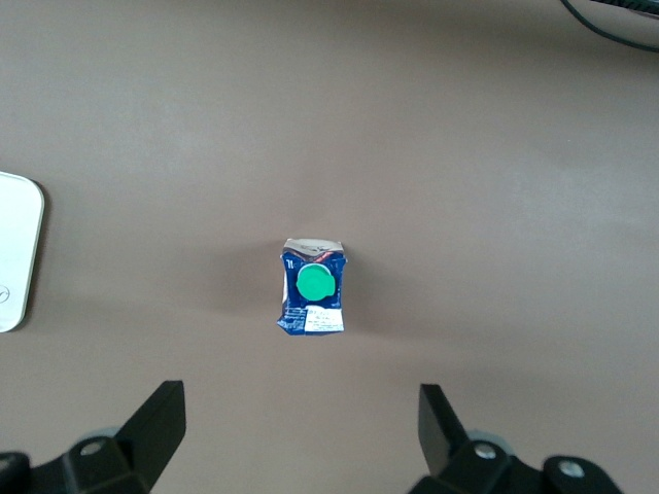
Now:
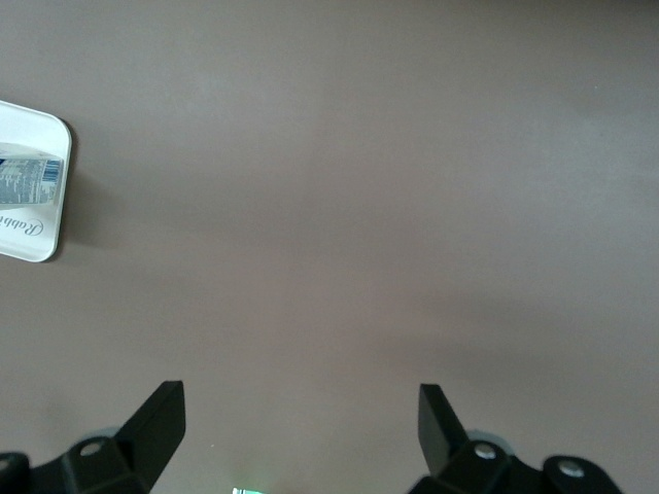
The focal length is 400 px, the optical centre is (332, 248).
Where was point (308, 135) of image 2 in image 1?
[292, 191]
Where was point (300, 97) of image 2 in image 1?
[283, 154]
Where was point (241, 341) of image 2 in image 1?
[227, 406]
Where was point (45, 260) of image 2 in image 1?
[11, 330]
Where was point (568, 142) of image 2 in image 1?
[547, 192]
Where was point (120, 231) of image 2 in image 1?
[96, 294]
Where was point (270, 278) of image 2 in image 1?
[256, 338]
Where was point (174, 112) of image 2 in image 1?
[154, 172]
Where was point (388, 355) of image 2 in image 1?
[382, 413]
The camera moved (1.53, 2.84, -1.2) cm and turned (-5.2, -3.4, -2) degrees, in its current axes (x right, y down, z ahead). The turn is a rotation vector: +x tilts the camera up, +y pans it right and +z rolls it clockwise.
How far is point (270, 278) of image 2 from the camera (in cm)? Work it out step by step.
Match in image 1: (256, 338)
Lens distortion: small
Without the rotation = (256, 338) rotated by (5.2, 3.4, 2) degrees = (279, 298)
Disparity in y = 298 - 278 = 20 px
Pixels from centre = 298 - 248 = 50 px
Depth = (focal length * move down - pixels from centre * move ahead) / disparity = (400 * 2.84 - 50 * (-1.2)) / 20 = (1136 - (-60)) / 20 = 1196 / 20 = 59.8 cm
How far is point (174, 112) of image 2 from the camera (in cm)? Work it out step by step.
Match in image 1: (154, 172)
Lens distortion: small
Without the rotation = (154, 172) rotated by (5.2, 3.4, 2) degrees = (182, 130)
Disparity in y = 130 - 112 = 18 px
Pixels from centre = 130 - 248 = -118 px
Depth = (focal length * move down - pixels from centre * move ahead) / disparity = (400 * 2.84 - (-118) * (-1.2)) / 18 = (1136 - 141.6) / 18 = 994.4 / 18 = 55.2 cm
